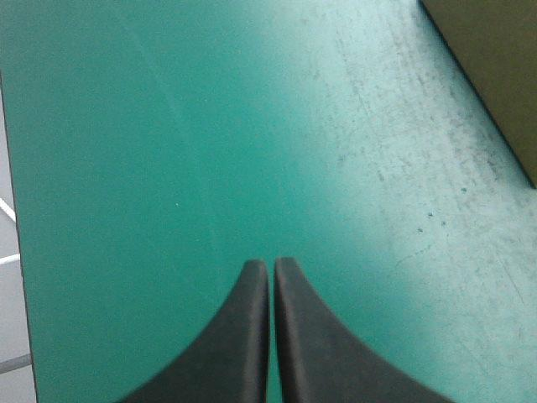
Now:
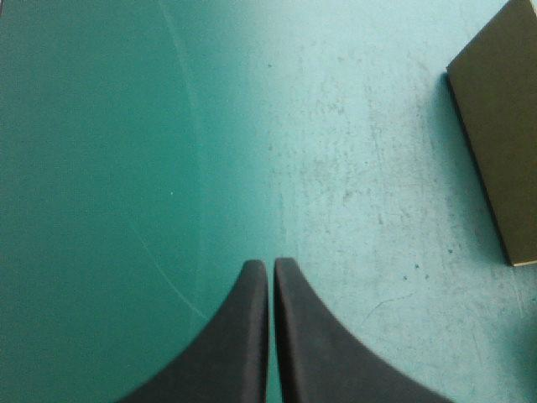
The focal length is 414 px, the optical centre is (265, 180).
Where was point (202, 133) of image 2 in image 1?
[190, 139]
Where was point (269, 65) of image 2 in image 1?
[236, 53]
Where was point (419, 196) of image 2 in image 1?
[418, 139]
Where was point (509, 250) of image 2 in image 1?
[529, 172]
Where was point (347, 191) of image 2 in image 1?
[340, 156]
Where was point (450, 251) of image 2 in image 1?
[463, 190]
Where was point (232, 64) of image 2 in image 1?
[201, 63]
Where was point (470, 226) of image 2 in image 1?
[481, 157]
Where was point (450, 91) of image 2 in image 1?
[427, 15]
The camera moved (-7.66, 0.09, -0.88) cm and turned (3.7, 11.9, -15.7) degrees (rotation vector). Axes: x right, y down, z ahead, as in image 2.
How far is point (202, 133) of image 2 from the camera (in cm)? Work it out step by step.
Same point in image 1: (190, 139)
Lens distortion: small
Corrected for the turn = (190, 139) rotated by (-3.7, -11.9, 15.7) degrees = (110, 132)
Shift in x = 110 - 202 = -92 px
Pixels from centre = 110 - 265 = -155 px
Depth = (focal length * move right - pixels from centre * move ahead) / shift = (414 * (-7.66) - (-155) * (-0.88)) / (-92) = (-3171.24 - 136.4) / (-92) = -3307.64 / (-92) = 36.0 cm
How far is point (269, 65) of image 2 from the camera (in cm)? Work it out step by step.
Same point in image 1: (236, 53)
Lens distortion: small
Corrected for the turn = (236, 53) rotated by (-3.7, -11.9, 15.7) degrees = (182, 63)
Shift in x = 182 - 269 = -87 px
Pixels from centre = 182 - 265 = -83 px
Depth = (focal length * move right - pixels from centre * move ahead) / shift = (414 * (-7.66) - (-83) * (-0.88)) / (-87) = (-3171.24 - 73.04) / (-87) = -3244.28 / (-87) = 37.3 cm
